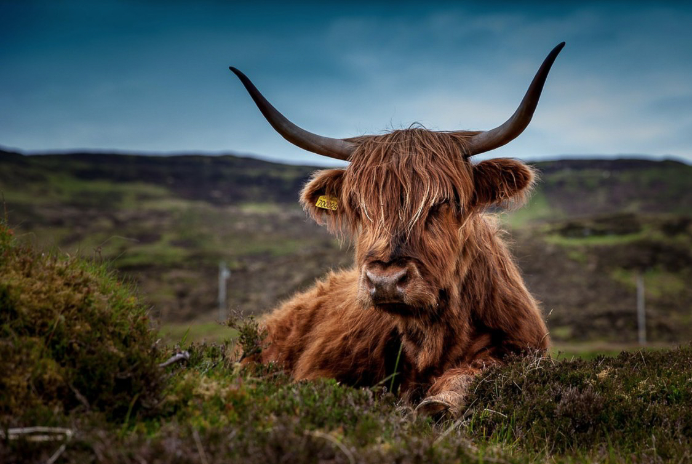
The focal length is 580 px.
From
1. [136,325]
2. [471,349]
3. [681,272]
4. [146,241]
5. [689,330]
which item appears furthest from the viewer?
[146,241]

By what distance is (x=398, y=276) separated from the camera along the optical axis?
143 inches

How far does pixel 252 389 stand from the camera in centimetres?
264

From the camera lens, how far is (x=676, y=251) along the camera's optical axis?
34625 mm

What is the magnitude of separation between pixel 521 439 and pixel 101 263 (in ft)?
9.67

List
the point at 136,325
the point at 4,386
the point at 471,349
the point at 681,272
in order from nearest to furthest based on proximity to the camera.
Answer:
the point at 4,386, the point at 136,325, the point at 471,349, the point at 681,272

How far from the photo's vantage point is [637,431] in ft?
10.0

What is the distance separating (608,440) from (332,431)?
1.53 metres

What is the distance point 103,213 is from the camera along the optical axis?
6731 centimetres

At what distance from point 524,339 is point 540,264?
28961 millimetres

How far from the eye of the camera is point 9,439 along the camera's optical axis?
1918mm

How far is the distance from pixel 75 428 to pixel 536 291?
2851 centimetres

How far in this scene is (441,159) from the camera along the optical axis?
4.31 m

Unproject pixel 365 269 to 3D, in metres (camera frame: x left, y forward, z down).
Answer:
(-0.12, 3.77, 0.24)

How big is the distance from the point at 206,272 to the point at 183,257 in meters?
6.08

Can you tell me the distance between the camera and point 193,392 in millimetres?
2490

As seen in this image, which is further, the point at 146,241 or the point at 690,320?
the point at 146,241

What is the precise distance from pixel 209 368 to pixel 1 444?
124cm

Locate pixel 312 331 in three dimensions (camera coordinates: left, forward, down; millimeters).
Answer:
(322, 5477, 945)

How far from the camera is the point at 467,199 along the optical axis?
4.32 meters

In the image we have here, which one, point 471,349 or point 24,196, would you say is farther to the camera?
point 24,196

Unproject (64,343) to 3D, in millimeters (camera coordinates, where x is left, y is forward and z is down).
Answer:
(1193, 2438, 473)

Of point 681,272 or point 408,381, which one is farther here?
point 681,272
